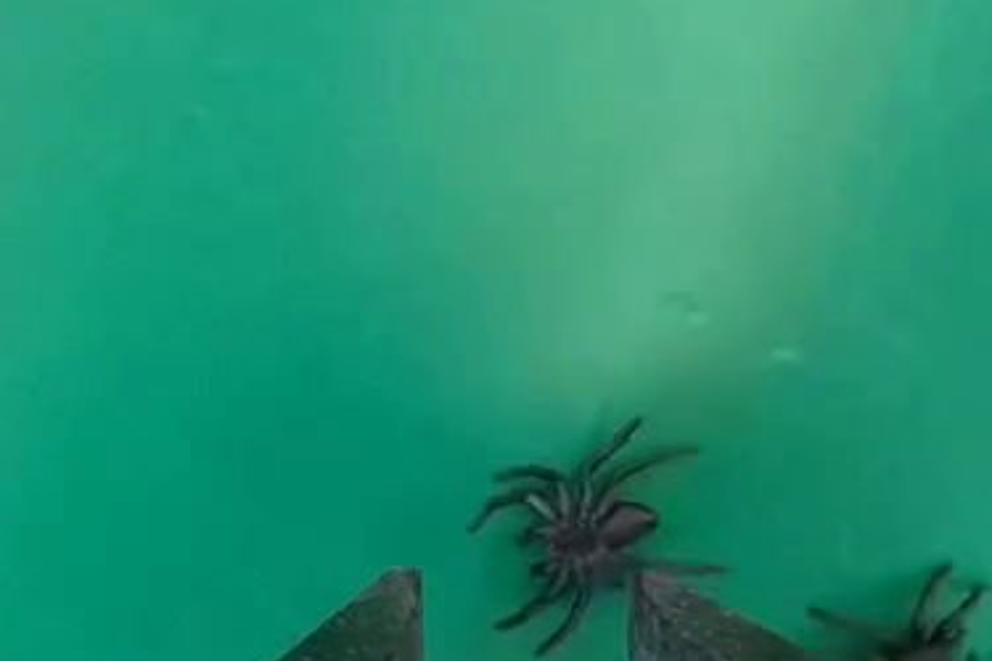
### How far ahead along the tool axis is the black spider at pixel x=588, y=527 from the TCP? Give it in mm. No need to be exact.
12

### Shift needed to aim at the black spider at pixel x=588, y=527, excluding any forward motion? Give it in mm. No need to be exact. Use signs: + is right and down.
[9, -6]

